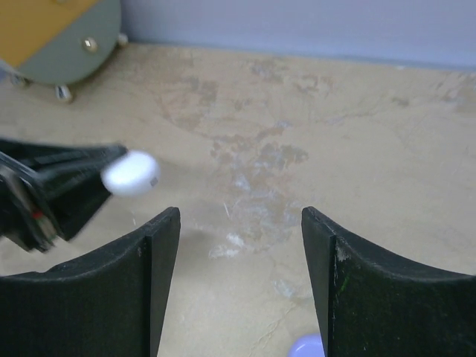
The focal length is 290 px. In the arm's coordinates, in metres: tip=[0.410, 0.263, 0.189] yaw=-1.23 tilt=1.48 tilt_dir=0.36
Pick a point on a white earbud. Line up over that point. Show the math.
White earbud: pixel (132, 175)
Spot straight below the gripper: (271, 291)
Gap right in the picture ≈ -0.099 m
Gap up in the picture ≈ 0.068 m
Picture right, in the arm's axes = (cos(yaw), sin(yaw)) = (cos(-1.23), sin(-1.23)) = (0.334, -0.942)
Picture up, in the arm's axes = (-sin(yaw), cos(yaw)) = (0.942, 0.334)
Move = gap right · picture right + gap up · picture up = -0.099 · (0.334, -0.942) + 0.068 · (0.942, 0.334) = (0.031, 0.116) m
New position = tip + move = (0.410, 0.263) + (0.031, 0.116) = (0.441, 0.379) m
Distance to move = √(0.031² + 0.116²) = 0.120 m
Lined up before moving (within 0.02 m)? 0.120 ≥ 0.02, so no
